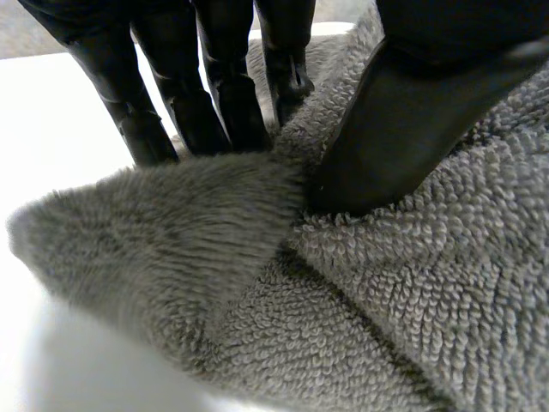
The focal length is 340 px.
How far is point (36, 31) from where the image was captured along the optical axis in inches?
21.62

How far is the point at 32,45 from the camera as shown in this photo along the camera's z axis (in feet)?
1.810
